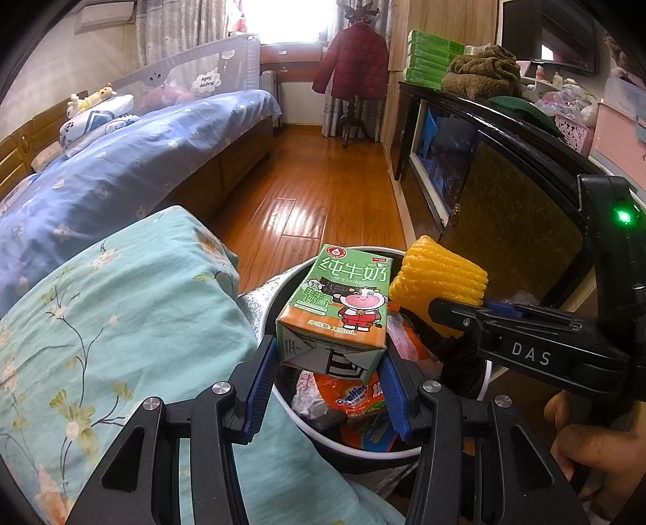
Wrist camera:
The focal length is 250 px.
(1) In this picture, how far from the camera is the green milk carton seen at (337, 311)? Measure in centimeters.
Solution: Maybe 10.6 centimetres.
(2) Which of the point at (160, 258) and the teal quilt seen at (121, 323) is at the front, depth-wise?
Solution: The teal quilt seen at (121, 323).
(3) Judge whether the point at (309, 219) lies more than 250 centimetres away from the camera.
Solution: no
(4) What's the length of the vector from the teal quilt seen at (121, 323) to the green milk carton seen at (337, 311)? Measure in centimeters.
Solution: I'd say 18.3 centimetres.
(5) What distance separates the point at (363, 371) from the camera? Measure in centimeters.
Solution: It's 10.5 centimetres away.
